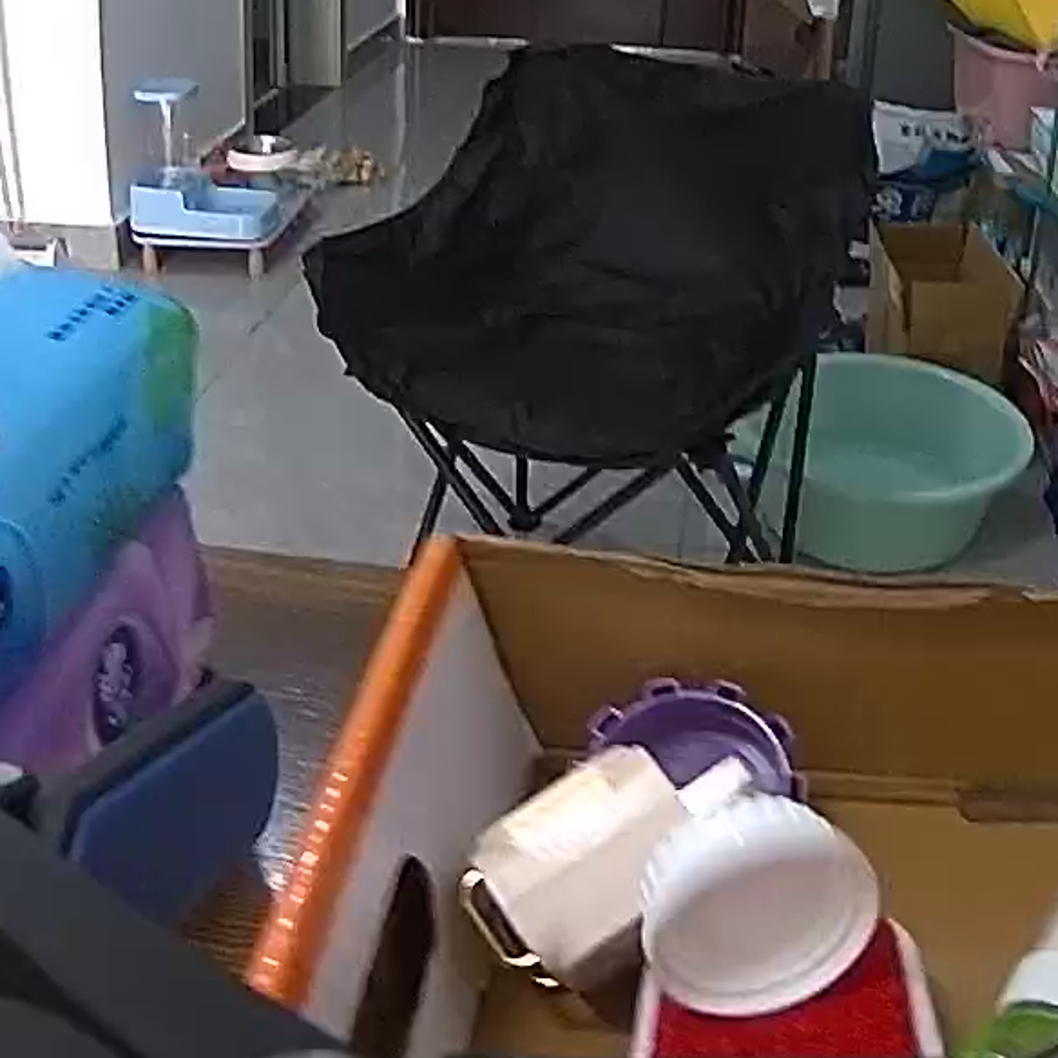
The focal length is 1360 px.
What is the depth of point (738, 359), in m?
1.38
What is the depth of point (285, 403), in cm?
213.3
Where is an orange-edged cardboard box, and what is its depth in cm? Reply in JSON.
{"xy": [645, 589], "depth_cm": 31.3}
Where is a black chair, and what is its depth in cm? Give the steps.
Pixel: (591, 254)
Opposite edges: (305, 285), (837, 312)
Apparent span = √((837 - 305)² + (312 - 285)²) = 533 px
Physical span ≈ 55.6 cm
Depth = focal length · physical span / apparent span = 1360 · 55.6 / 533 = 141.9 cm
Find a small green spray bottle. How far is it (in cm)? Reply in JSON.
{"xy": [1053, 979], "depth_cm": 25.2}
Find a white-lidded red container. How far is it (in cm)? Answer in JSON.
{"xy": [756, 903], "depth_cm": 21.2}
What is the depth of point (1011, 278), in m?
2.09
